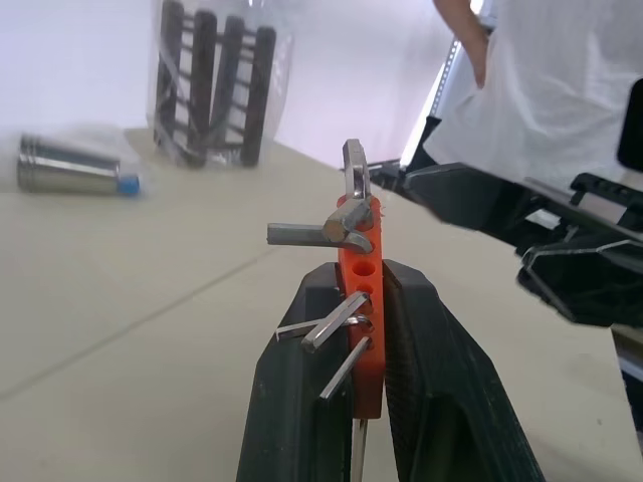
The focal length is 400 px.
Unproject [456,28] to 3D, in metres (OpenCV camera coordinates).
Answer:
(0.294, -0.469, 0.852)

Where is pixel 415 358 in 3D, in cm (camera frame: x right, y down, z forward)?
(1.5, 1.8, 6.2)

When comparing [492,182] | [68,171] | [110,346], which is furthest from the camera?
[68,171]

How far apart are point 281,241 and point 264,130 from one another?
0.626m

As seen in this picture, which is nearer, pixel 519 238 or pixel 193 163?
pixel 519 238

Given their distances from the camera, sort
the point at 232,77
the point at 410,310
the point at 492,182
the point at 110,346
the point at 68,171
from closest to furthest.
1. the point at 410,310
2. the point at 492,182
3. the point at 110,346
4. the point at 68,171
5. the point at 232,77

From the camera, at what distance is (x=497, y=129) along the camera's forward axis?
2.760 ft

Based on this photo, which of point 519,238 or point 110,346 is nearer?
point 519,238

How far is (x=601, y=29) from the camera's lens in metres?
0.710

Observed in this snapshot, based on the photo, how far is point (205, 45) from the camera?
0.535m

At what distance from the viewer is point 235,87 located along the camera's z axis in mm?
614

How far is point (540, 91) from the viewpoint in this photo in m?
0.792

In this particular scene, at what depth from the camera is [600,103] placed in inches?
28.96

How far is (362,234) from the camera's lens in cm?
7.9

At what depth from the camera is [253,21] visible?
57.9cm

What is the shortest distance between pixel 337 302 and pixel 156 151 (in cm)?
64.4

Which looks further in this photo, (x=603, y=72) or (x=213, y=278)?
(x=603, y=72)

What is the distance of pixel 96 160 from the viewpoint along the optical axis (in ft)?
1.491

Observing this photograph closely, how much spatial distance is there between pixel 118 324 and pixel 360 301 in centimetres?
29.3

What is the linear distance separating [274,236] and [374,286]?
2.1 centimetres

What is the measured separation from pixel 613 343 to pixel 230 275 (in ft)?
1.540

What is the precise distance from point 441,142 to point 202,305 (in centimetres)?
74.7

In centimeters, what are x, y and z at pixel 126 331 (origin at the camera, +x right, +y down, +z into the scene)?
(-15.0, 6.8, 30.4)
